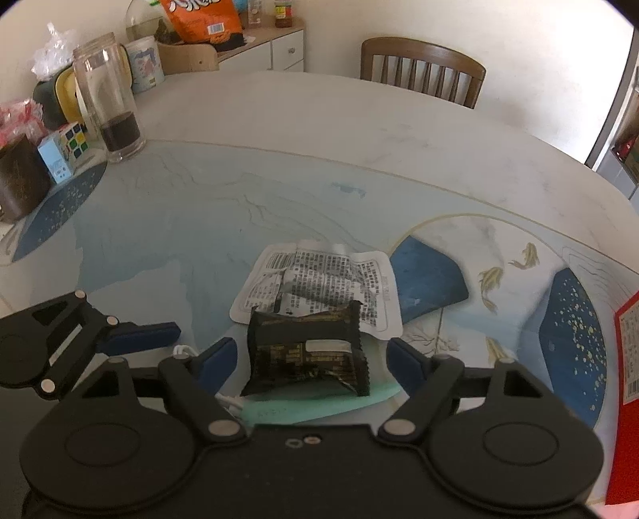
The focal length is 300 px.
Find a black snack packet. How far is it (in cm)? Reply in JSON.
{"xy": [306, 353], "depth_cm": 14.9}
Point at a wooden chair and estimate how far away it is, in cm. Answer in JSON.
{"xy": [423, 68], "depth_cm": 83.3}
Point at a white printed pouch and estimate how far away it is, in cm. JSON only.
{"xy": [320, 280], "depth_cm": 18.8}
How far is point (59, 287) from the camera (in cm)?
20.4
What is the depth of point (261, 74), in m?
0.49
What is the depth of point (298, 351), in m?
0.15
